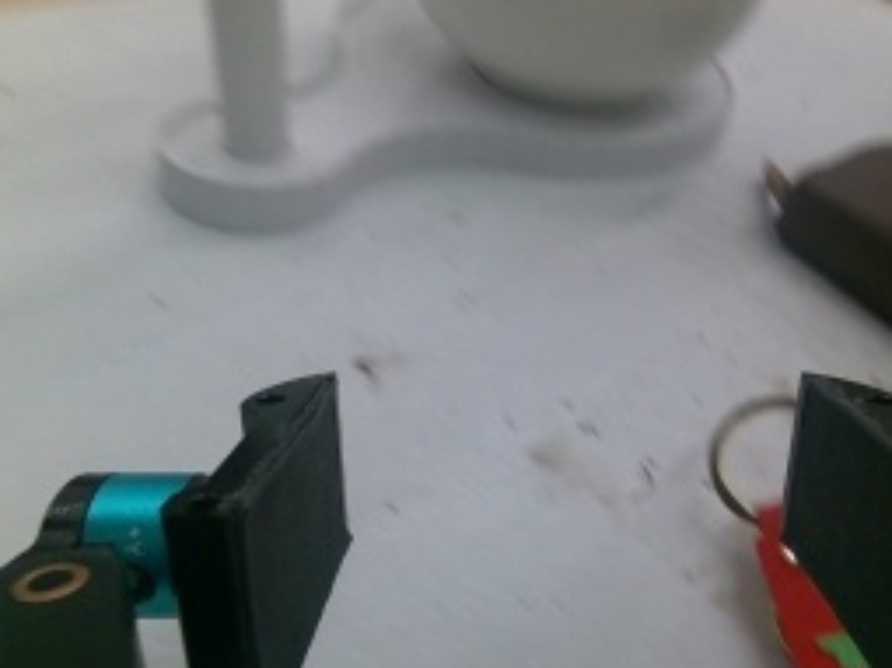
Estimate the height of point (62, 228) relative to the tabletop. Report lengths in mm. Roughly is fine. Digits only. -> 0
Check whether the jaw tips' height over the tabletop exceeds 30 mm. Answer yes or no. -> Yes
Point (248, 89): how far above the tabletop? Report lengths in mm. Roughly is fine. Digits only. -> 33
